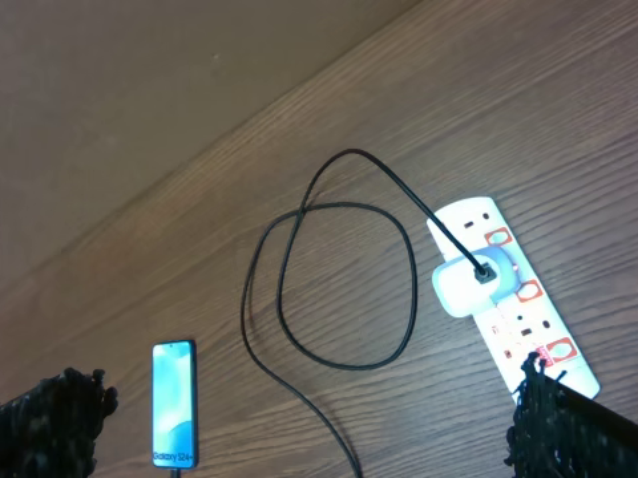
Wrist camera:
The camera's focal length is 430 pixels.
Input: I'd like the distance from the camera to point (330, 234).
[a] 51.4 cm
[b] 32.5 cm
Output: a
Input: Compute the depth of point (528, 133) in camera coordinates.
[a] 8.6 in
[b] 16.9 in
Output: b
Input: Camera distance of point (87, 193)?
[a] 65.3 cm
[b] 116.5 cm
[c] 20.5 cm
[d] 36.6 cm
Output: a
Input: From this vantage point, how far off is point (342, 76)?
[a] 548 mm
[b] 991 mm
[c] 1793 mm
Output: a
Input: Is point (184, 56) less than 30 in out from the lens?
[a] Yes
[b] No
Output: a
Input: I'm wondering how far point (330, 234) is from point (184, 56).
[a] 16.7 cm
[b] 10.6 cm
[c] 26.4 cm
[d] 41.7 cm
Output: c
